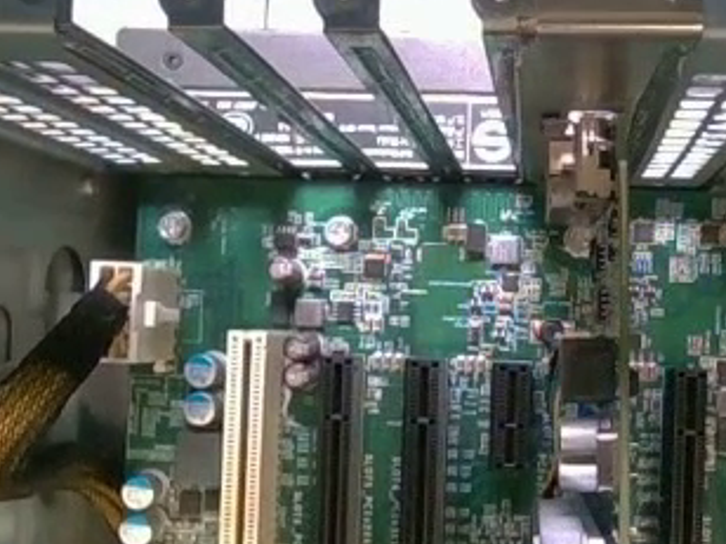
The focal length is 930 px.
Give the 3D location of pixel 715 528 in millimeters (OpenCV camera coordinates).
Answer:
(82, 60, 206)

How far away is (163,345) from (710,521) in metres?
0.136

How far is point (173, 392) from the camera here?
23.4 cm

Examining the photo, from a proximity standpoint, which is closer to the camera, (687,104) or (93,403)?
(687,104)

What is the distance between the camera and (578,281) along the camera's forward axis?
0.716ft

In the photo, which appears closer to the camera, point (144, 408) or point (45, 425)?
point (45, 425)

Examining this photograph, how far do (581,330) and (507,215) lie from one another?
3.3 cm

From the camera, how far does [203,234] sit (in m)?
0.237

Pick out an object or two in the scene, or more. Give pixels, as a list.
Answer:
- gpu (592, 443)

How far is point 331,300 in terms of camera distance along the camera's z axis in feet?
0.754

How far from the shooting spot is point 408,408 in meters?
0.216

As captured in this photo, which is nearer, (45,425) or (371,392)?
(45,425)

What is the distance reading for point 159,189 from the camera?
0.240m

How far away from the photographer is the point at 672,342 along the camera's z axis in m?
0.212

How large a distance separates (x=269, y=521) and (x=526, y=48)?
140 millimetres

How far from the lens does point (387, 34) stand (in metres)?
0.123

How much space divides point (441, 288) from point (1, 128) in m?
0.099

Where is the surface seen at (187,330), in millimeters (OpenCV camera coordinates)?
(-42, 15, 235)
